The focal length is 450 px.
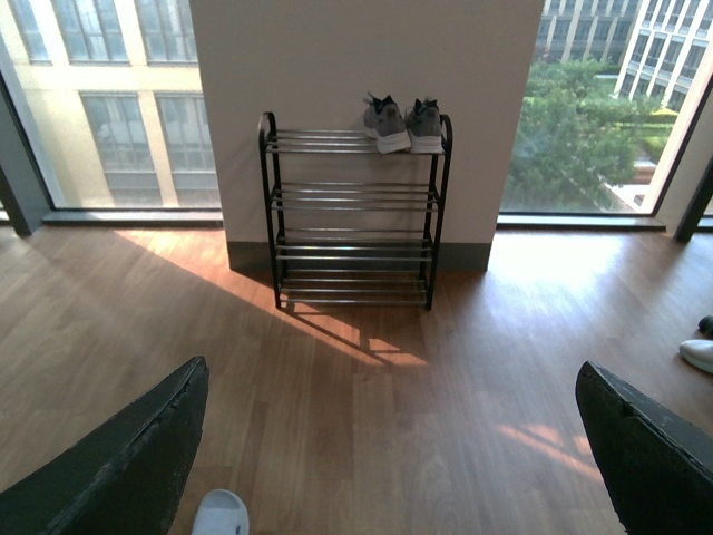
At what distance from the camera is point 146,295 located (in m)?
1.329

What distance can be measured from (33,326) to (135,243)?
1.541ft

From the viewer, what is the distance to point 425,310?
1299mm

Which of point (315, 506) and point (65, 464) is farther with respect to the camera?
point (315, 506)

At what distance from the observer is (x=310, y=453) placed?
908 mm

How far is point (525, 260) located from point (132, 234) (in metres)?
1.437

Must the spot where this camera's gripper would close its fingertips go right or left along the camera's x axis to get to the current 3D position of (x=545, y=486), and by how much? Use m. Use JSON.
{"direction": "right", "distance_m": 0.359}

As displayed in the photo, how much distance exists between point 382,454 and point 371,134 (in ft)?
2.700

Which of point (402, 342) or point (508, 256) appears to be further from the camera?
point (508, 256)

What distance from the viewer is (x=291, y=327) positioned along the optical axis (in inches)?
48.18

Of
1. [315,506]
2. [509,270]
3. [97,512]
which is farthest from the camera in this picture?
[509,270]

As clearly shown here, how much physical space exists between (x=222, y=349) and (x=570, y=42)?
1.554m

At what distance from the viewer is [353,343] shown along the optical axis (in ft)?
3.851

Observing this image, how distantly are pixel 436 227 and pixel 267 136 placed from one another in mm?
551

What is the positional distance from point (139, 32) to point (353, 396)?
1.406 m

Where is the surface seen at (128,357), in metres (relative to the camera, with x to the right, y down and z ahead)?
(-0.576, 0.213, 1.113)

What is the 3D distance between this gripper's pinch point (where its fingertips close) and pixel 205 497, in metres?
0.865

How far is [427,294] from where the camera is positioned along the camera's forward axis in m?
1.320

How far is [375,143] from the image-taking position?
50.87 inches

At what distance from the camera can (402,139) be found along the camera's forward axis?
1143 millimetres

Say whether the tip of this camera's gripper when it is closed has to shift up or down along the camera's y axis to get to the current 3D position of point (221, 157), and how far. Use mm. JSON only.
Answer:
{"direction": "up", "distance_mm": 370}

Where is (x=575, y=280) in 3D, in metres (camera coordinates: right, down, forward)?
(0.720, 0.025, 1.455)

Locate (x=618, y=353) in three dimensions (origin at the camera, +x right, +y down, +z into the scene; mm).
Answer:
(687, 213, 1154)

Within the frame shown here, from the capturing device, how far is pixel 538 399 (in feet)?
3.364

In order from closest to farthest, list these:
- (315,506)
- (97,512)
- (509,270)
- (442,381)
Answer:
(97,512), (315,506), (442,381), (509,270)

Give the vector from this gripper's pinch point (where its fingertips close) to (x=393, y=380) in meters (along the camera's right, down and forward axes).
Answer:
(0.081, 0.238, 0.972)
